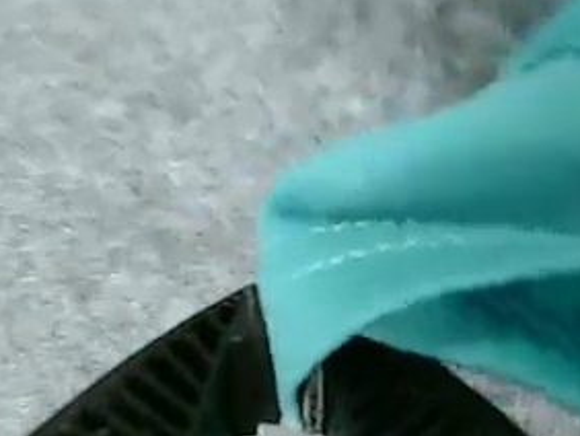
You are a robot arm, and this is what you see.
1. Range to the spot at pixel (101, 169)? Answer in a sentence.
The camera is 17.5 centimeters from the spot at pixel (101, 169).
2. Find the real distance, not the image one, between the spot at pixel (338, 408) and the spot at pixel (101, 169). Tell me briefly.
Just about 8.0 centimeters.
3. Find the depth of the spot at pixel (40, 52). Tell me briefly.
Depth: 16.1 centimeters.
4. From the camera, how far is the spot at pixel (48, 157)? Answer in a sentence.
The camera is 17.3 centimeters from the spot at pixel (48, 157).
5. What's the distance from my viewpoint to the spot at pixel (457, 420)? Answer in a sentence.
The depth is 10.6 centimeters.
